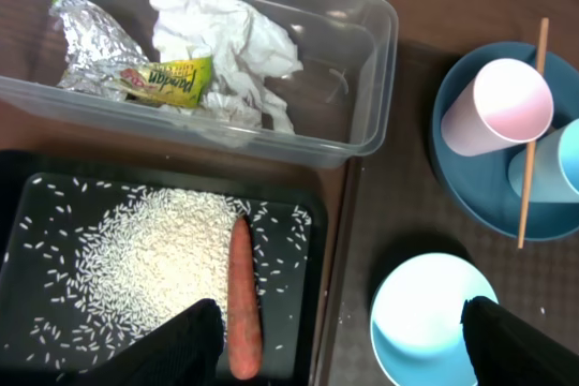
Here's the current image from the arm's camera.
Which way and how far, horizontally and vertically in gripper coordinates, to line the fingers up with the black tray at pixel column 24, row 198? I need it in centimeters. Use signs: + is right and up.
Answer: -26.6, -5.9
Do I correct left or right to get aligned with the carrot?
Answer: left
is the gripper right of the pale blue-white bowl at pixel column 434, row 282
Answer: No.
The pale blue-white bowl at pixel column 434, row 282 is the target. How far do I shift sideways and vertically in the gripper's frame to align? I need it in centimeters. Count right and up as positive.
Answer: 9.2, -15.5
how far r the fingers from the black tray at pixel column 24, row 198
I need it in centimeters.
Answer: 33.0
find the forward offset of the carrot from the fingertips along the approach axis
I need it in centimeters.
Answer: 13.6
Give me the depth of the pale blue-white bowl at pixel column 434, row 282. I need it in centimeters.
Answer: 33.9
